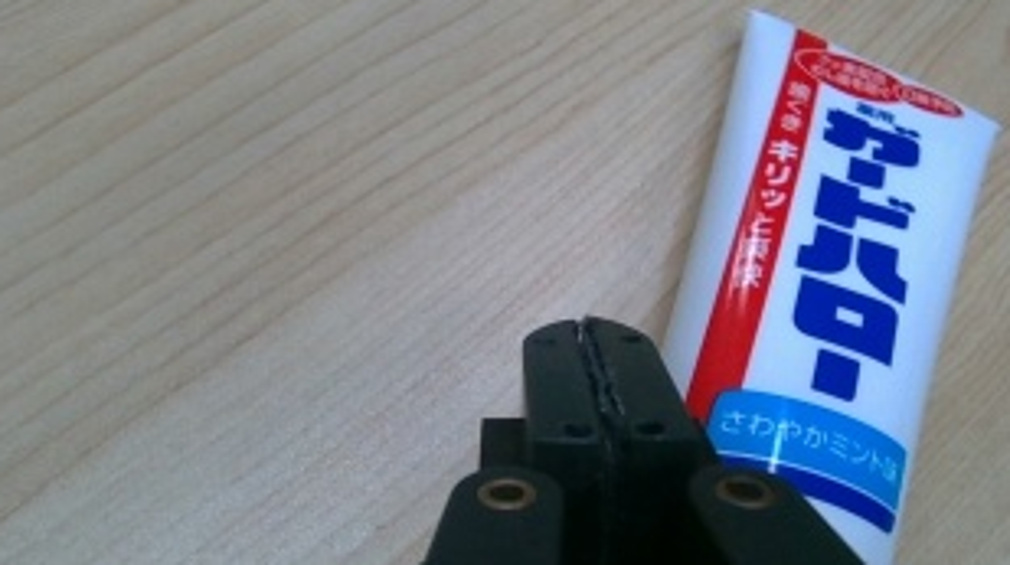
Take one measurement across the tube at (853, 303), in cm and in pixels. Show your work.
Actual size ≈ 4.6 cm
Edge pixels: (692, 265), (943, 325)
Apparent size = √((943 − 692)² + (325 − 265)²) = 258 px
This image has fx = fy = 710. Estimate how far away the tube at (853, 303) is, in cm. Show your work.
Distance from the camera = focal length × actual size ÷ apparent size = 710 × 4.6 ÷ 258 = 12.7 cm
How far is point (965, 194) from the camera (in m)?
0.135
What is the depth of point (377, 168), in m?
0.145
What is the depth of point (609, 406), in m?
0.086
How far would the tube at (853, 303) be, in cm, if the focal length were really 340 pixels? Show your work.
Distance from the camera = focal length × actual size ÷ apparent size = 340 × 4.6 ÷ 258 = 6.1 cm
